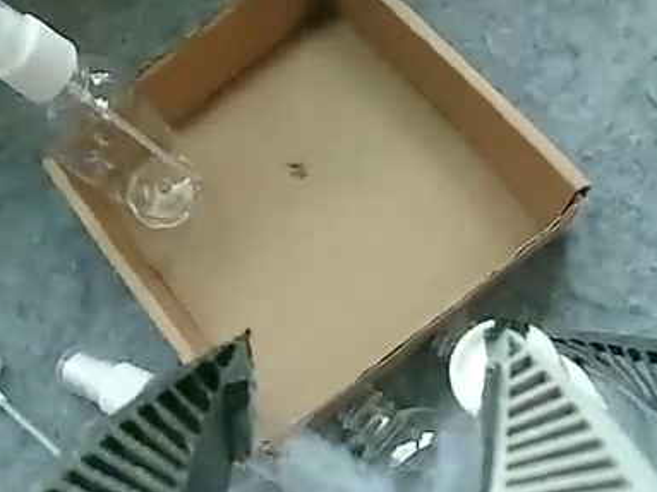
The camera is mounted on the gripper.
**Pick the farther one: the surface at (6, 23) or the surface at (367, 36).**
surface at (367, 36)

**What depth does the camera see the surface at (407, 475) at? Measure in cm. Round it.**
29

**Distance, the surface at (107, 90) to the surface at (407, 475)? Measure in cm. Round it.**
18

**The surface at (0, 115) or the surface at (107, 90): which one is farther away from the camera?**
surface at (0, 115)

